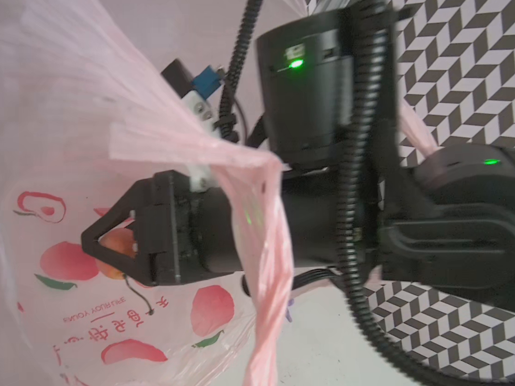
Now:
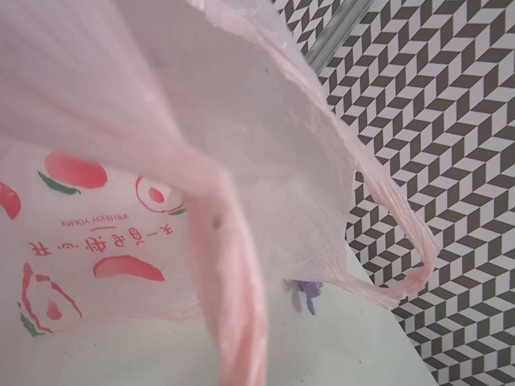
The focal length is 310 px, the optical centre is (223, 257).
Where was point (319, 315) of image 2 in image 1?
[295, 323]
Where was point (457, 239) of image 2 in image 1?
hidden
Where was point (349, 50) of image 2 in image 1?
hidden
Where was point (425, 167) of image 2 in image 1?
hidden
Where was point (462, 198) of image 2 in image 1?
hidden
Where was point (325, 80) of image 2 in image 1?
hidden
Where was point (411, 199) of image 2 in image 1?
hidden
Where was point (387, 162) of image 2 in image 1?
hidden
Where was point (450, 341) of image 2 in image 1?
[426, 334]
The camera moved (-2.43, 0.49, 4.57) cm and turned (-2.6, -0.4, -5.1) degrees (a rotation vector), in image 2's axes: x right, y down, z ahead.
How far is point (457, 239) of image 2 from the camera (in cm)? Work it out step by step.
Match in image 1: hidden, so can't triangulate
Estimated depth ≈ 52.6 cm
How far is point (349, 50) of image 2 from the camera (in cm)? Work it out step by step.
Match in image 1: hidden, so can't triangulate
Estimated depth ≈ 56.8 cm
